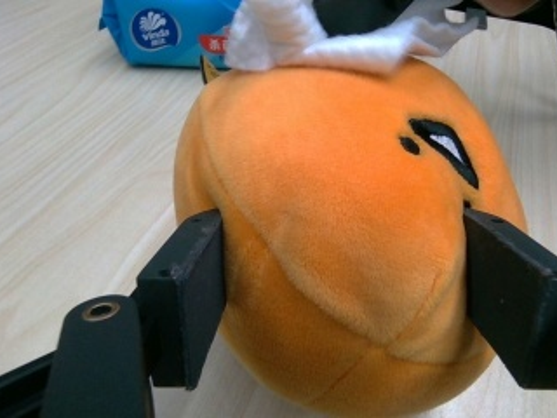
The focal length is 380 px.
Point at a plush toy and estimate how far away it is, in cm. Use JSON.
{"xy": [340, 157], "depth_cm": 8.7}
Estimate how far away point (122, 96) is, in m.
0.270
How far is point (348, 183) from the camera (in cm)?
7.8
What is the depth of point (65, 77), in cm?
28.4
